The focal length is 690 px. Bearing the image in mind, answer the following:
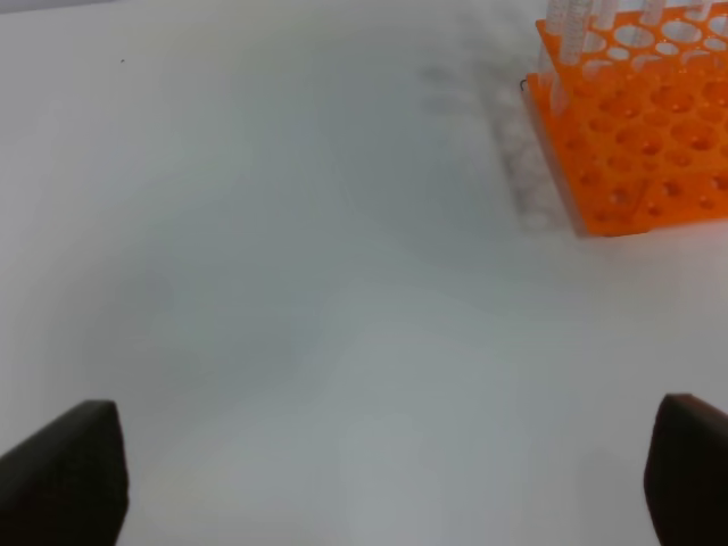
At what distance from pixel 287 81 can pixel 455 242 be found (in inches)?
7.83

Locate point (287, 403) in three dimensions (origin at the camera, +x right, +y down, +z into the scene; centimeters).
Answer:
(-4.0, 7.0, 35.8)

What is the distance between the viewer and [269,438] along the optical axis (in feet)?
1.13

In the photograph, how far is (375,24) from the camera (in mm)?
579

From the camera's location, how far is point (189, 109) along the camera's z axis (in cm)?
50.6

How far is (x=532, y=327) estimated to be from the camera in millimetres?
389

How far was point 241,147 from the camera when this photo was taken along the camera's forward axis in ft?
1.58

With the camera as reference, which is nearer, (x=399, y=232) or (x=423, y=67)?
(x=399, y=232)

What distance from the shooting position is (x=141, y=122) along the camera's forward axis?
0.50m

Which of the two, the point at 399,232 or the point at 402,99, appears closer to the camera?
the point at 399,232

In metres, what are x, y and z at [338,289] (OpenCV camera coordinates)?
(-0.015, 0.013, 0.404)

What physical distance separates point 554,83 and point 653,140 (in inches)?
3.24

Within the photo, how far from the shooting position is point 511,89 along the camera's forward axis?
525 millimetres

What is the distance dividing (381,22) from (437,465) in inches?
15.28

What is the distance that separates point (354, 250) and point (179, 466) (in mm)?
161

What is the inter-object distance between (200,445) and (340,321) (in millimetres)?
100

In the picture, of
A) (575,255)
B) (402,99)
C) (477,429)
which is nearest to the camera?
(477,429)

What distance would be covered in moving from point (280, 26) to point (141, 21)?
0.376 feet

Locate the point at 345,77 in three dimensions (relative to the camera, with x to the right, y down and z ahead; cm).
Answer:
(-1.4, -14.6, 53.2)

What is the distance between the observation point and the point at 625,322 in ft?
1.29

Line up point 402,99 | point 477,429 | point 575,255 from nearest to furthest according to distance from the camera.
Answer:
point 477,429 → point 575,255 → point 402,99

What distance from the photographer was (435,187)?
1.504 feet

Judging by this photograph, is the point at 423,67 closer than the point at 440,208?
No
